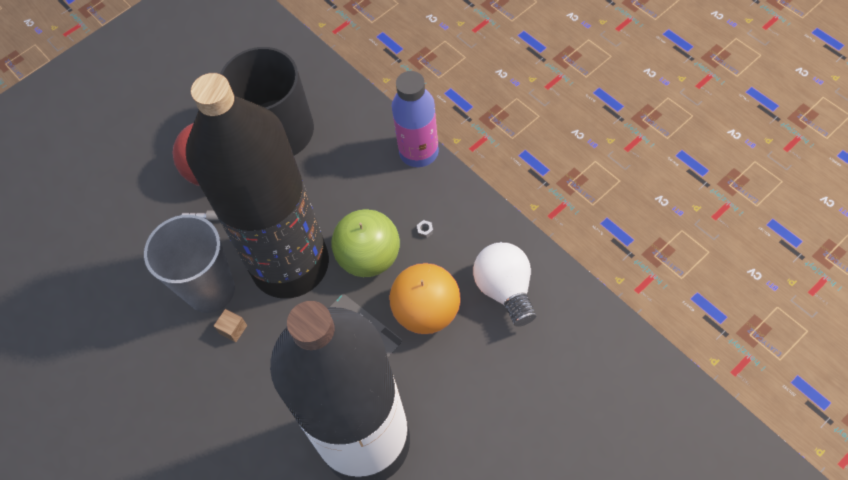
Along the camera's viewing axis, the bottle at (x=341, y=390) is 63 cm out.
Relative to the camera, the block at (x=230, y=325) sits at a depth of 91 cm.
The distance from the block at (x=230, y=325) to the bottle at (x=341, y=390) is 32 cm.
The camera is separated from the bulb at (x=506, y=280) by 88 cm.
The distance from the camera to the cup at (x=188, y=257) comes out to 93 cm.
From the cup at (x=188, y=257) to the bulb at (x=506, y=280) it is 34 cm.
